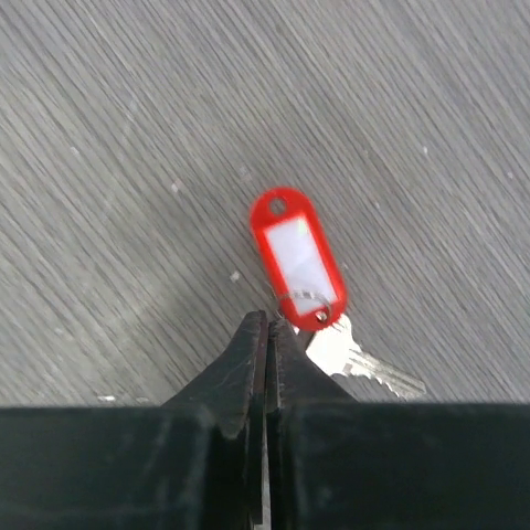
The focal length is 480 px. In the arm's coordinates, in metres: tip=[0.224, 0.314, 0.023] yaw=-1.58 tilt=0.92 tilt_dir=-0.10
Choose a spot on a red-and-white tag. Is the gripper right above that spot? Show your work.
Red-and-white tag: at (294, 248)
Where the gripper would land: (264, 326)
Error right in the image: about 0.009 m
Error up in the image: about 0.025 m
Image right, in the arm's axes = (cos(yaw), sin(yaw)) = (cos(-1.58), sin(-1.58)) = (-0.009, -1.000)
Image up, in the arm's axes = (-sin(yaw), cos(yaw)) = (1.000, -0.009)
Move = error right * image right + error up * image up = 0.009 * (-0.009, -1.000) + 0.025 * (1.000, -0.009) = (0.025, -0.009) m
New position = tip + move = (0.224, 0.314) + (0.025, -0.009) = (0.249, 0.305) m
Length of the move = sqrt(0.025^2 + (-0.009)^2) = 0.027 m
Lined up (within 0.02 m)? 0.027 >= 0.02, so no
